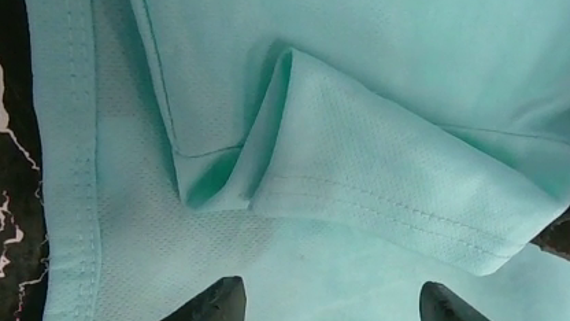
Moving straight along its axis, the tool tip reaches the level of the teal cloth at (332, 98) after 2.1in.
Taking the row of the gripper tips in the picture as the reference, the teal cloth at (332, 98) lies above it.
